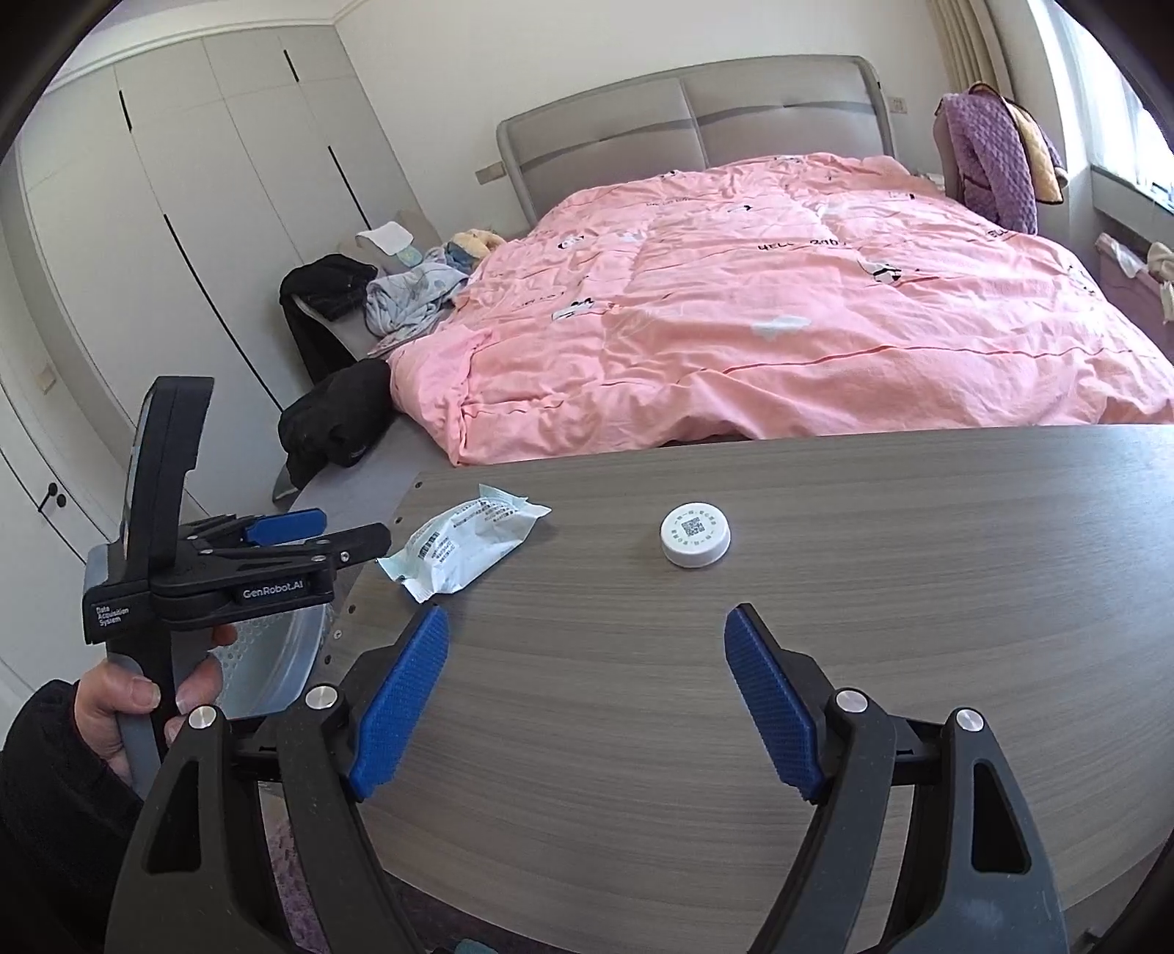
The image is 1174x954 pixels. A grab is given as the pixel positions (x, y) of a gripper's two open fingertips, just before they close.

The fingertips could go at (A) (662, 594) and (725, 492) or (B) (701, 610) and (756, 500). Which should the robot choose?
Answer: A

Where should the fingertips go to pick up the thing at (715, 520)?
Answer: [[645, 550], [747, 526]]

